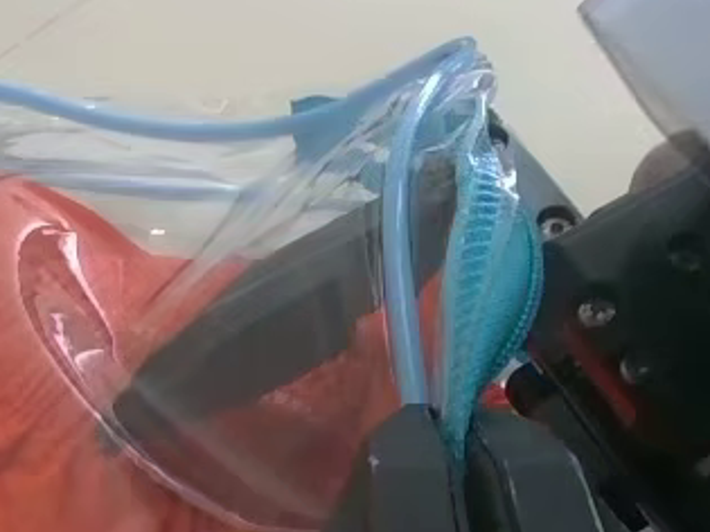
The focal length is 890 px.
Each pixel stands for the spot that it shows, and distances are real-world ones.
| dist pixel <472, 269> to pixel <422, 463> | 3 cm |
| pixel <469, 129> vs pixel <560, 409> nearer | Pixel <469, 129> |
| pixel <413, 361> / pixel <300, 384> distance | 3 cm |
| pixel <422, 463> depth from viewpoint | 7 cm |
